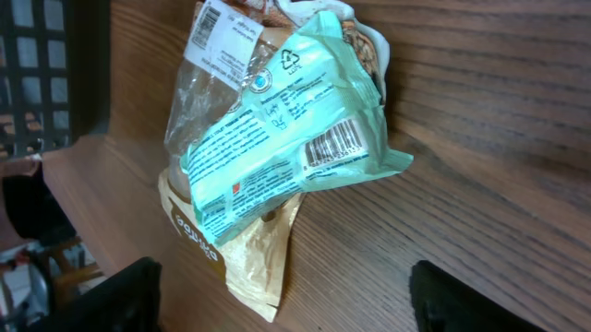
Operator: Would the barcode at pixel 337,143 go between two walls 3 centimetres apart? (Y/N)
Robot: Y
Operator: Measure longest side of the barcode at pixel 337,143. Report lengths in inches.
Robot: 0.9 inches
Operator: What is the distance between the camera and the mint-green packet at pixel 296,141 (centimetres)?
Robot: 14.1 centimetres
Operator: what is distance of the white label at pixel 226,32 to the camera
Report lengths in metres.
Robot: 0.167 metres
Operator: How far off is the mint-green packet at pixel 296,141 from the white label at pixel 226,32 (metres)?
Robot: 0.078 metres
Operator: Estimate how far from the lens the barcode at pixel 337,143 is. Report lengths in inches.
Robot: 5.0 inches
